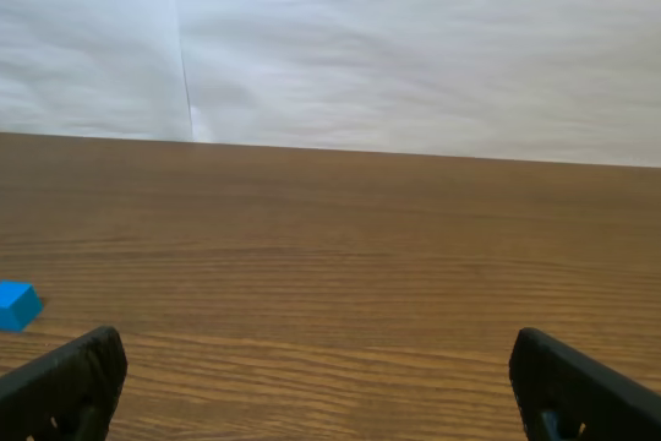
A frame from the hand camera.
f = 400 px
The remaining forward travel before the fingers are even with the blue cube seen at <9, 305> is 16.0cm.
Measured sideways from the fingers, the position of the blue cube seen at <9, 305> is 23.8cm left.
